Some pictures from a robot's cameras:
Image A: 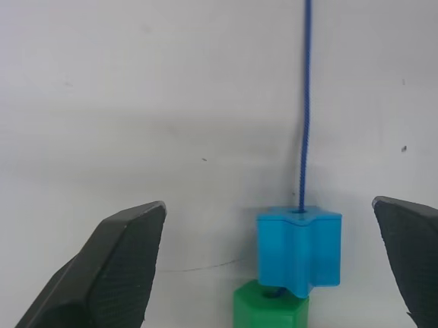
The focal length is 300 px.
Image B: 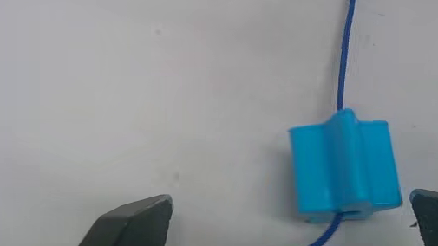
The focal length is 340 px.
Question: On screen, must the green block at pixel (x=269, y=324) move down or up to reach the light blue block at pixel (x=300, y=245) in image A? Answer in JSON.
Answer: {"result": "up"}

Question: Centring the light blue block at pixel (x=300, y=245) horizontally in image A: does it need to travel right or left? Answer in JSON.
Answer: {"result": "left"}

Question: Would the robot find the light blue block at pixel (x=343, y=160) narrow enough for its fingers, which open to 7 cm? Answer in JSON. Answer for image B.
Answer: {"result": true}

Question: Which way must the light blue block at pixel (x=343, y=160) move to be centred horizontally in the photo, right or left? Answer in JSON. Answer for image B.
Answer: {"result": "left"}

